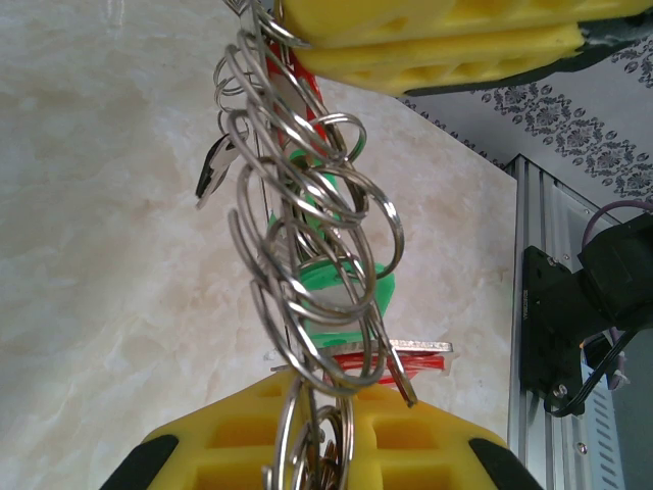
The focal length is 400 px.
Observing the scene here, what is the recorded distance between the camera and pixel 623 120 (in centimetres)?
56.5

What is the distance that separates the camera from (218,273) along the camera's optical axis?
12.39 inches

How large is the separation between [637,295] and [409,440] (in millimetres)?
363

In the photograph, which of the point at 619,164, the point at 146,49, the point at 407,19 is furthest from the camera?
the point at 619,164

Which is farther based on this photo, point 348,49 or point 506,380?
point 506,380

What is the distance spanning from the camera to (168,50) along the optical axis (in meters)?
0.434

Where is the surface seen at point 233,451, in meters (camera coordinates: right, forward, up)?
(-0.013, 0.060, -0.031)

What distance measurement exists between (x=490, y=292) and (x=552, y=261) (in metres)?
0.124

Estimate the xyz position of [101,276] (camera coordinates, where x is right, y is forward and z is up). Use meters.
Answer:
(-0.151, 0.276, -0.019)

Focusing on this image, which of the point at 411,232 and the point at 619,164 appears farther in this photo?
the point at 619,164

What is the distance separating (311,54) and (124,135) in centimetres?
32.9

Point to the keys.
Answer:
(307, 256)

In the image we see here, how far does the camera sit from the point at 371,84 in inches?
3.49

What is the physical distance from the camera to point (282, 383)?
85mm

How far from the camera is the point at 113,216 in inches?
11.95

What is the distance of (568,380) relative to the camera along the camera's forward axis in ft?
1.296

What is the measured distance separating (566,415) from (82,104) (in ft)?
1.713

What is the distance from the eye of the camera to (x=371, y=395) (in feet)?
0.263
